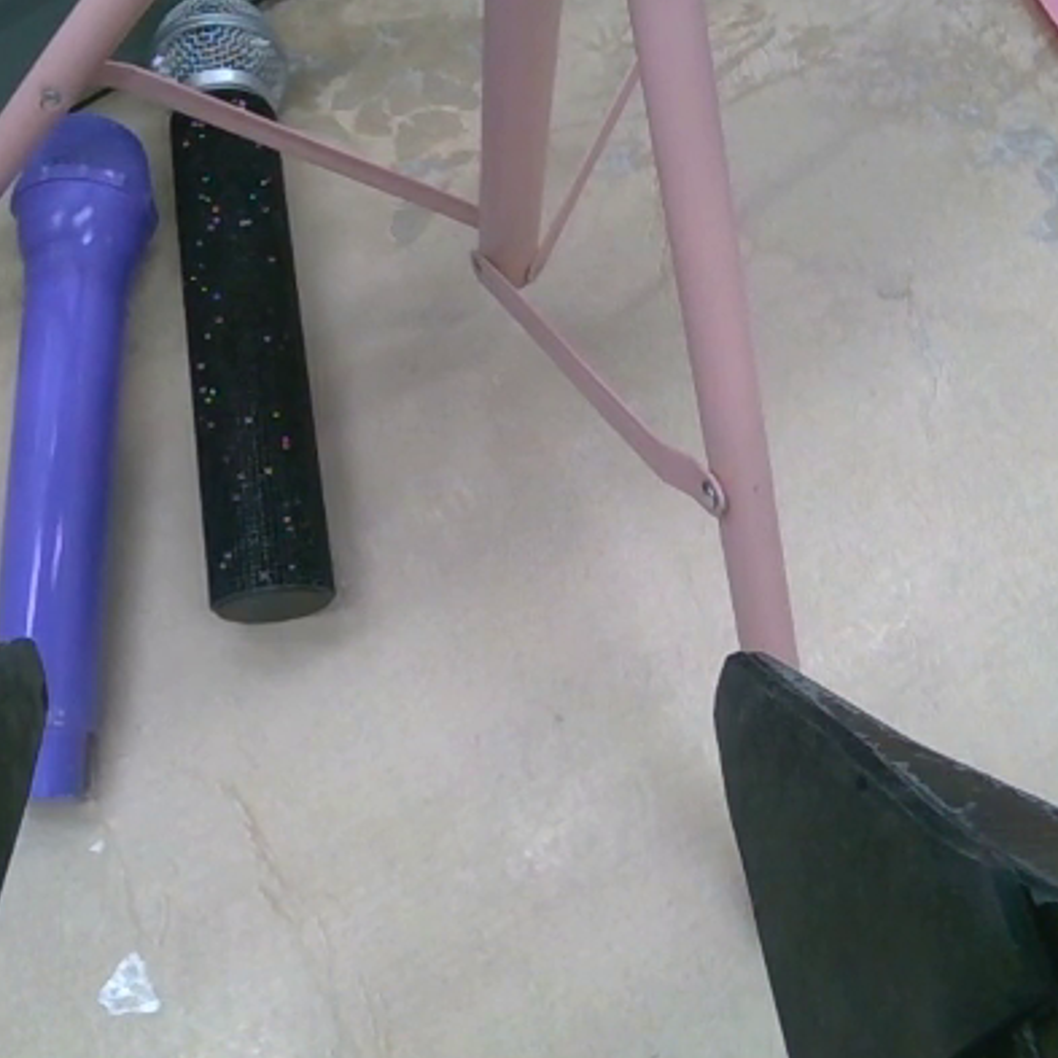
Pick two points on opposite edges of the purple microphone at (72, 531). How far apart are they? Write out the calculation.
True size ≈ 23.1 cm
Edge pixels: (62, 799), (88, 113)
Size in pixels = √((88 − 62)² + (799 − 113)²) = 686 px
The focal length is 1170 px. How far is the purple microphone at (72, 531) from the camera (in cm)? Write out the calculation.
Depth = focal length × true size / size in pixels = 1170 × 23.1 / 686 = 39.4 cm
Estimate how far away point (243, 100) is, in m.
0.410
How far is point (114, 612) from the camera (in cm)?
37.8
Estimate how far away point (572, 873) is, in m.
0.345
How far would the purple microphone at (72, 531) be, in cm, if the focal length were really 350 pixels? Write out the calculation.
Depth = focal length × true size / size in pixels = 350 × 23.1 / 686 = 11.8 cm
